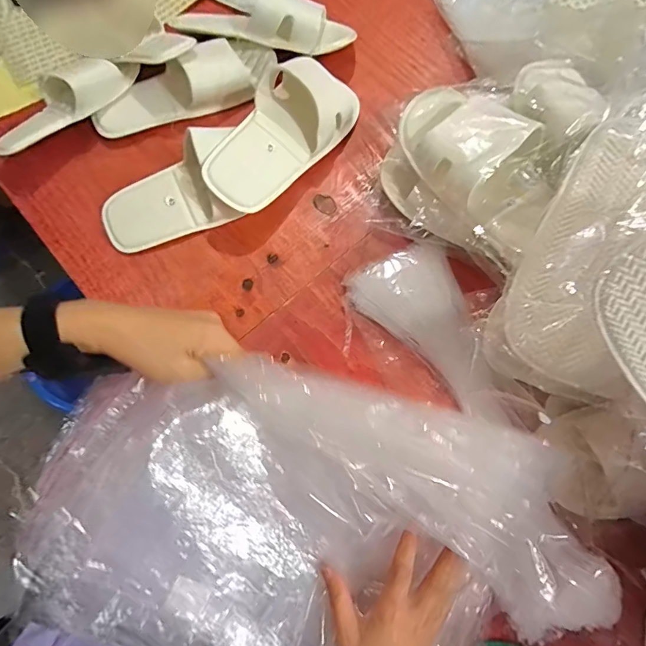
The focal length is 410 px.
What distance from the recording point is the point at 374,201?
0.54m

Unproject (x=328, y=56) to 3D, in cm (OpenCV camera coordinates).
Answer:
(0.8, -38.6, 60.9)

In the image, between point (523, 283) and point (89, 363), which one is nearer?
point (89, 363)

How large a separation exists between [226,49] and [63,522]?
0.62 m

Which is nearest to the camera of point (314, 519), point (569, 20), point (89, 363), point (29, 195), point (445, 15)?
point (89, 363)

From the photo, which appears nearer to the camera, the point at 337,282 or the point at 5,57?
the point at 337,282

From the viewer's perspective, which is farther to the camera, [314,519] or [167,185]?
[167,185]

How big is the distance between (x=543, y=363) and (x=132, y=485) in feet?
1.30

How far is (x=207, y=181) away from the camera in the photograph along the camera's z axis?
1.667ft

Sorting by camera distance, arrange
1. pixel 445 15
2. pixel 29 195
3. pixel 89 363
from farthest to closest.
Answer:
pixel 445 15 > pixel 29 195 > pixel 89 363

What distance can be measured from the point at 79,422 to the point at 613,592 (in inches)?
20.36

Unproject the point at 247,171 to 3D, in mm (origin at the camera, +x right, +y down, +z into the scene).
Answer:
(-94, -189, 521)

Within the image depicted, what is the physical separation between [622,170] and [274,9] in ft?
1.58

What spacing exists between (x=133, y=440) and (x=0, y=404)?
2.838ft

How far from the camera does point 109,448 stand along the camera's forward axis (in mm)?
369

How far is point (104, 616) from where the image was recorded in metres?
0.34

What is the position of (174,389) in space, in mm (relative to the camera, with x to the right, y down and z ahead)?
(-135, 61, 380)

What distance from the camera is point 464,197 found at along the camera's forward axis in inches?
17.86

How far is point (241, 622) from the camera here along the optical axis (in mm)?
365

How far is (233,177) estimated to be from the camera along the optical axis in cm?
51.6

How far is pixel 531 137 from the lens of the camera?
0.44 m

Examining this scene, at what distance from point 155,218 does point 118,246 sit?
0.06 metres

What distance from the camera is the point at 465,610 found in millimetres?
397
